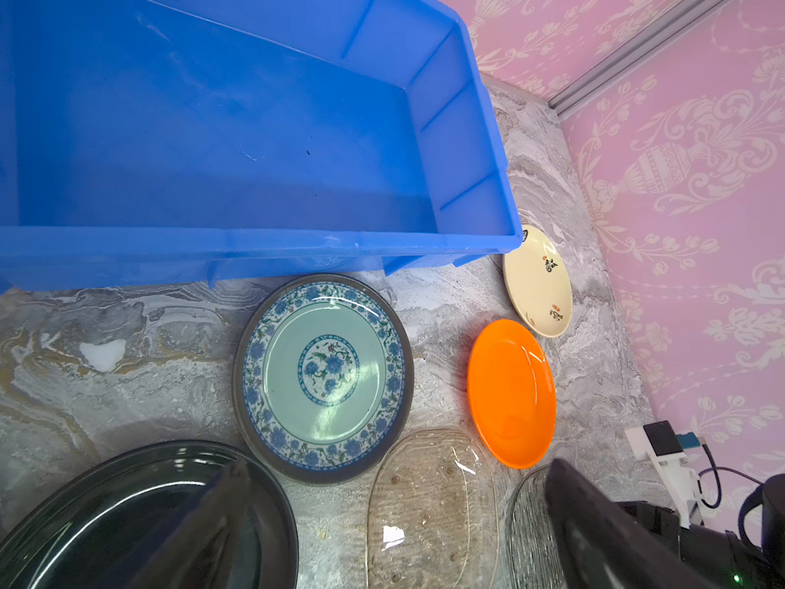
Estimate the teal plate at (323, 364)'s real width, not how big it looks in the image.
about 5.8 inches
what depth is the cream plate at (536, 271) at
about 19.4 inches
I'm wondering how far the teal plate at (323, 364) is from the blue plastic bin at (169, 140).
about 7.6 inches
What is the Euclidean distance between the cream plate at (536, 271) and the orange plate at (513, 399)?
about 7.6 inches
What's the camera's distance to the black plate at (94, 520)?
about 6.7 inches
